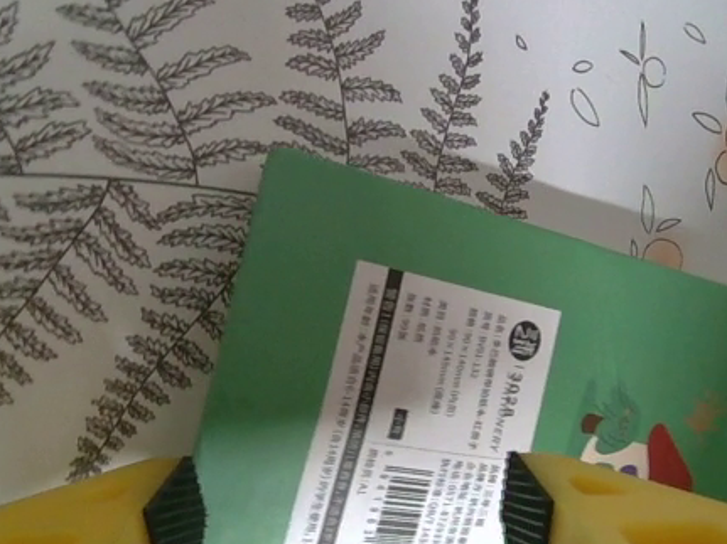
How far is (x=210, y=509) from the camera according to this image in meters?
0.10

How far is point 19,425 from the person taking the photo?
94mm

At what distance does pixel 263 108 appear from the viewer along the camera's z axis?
0.341 feet

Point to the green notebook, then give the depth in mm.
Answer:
(603,394), 124 mm

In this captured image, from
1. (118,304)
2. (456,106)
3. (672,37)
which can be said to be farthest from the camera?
(672,37)

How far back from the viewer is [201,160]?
0.330 ft

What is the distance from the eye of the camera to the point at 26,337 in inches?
3.66

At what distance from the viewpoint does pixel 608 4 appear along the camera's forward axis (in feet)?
0.43

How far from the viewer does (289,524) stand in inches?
4.13

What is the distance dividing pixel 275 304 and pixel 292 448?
0.074 ft

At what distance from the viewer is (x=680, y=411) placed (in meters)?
0.13

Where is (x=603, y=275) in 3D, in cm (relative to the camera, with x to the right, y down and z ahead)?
(4.4, 0.1, 12.1)

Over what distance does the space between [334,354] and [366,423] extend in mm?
13

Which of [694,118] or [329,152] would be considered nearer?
[329,152]

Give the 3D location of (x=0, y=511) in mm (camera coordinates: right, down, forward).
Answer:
(-41, 27, 73)

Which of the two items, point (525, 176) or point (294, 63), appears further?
point (525, 176)

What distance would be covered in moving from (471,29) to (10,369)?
0.10 metres
